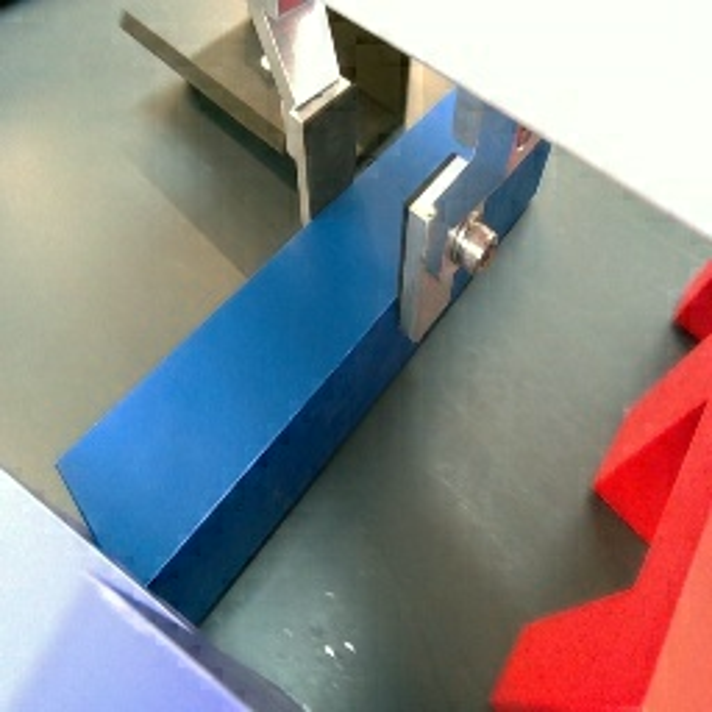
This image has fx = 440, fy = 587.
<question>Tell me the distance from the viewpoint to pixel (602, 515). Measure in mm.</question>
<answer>141</answer>
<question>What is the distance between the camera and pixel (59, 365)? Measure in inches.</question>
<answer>7</answer>
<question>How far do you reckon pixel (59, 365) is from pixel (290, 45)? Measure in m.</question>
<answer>0.13</answer>
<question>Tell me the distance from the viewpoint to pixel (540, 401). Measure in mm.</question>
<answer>159</answer>
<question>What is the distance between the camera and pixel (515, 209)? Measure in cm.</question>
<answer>19</answer>
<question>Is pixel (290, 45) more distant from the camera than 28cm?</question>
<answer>Nope.</answer>
